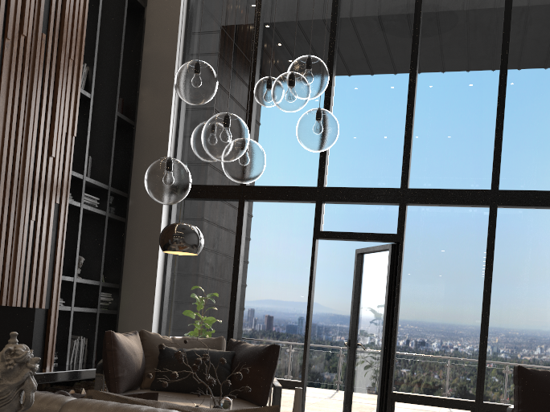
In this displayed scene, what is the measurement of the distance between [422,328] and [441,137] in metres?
1.94

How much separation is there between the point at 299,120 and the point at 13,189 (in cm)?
282

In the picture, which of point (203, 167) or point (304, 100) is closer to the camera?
point (304, 100)

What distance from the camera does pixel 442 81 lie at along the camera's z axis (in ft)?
24.5

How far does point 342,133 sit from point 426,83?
38.2 inches

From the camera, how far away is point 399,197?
286 inches

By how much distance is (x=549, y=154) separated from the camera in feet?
23.2

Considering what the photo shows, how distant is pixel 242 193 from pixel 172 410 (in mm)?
6053

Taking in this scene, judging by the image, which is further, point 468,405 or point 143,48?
point 143,48

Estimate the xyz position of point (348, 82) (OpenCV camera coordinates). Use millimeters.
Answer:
(767, -1290, 7747)

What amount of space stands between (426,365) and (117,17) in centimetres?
489

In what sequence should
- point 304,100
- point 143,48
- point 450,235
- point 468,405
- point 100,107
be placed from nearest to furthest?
1. point 304,100
2. point 468,405
3. point 450,235
4. point 100,107
5. point 143,48

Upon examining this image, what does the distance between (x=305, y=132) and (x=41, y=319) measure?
3.41 m

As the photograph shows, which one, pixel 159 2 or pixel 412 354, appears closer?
pixel 412 354

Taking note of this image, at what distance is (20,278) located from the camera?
5730mm

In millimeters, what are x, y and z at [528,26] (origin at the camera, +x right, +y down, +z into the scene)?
(2461, -1720, 7348)

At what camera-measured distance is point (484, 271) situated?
7016 millimetres

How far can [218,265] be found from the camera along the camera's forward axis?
7.77 meters

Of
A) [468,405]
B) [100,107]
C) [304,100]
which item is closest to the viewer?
[304,100]

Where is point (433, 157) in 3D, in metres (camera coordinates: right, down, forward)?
(1.59, -0.48, 7.36)

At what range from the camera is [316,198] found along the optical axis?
7499 millimetres

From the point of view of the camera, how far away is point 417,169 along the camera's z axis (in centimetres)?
738

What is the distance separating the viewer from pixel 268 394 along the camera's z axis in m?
5.40
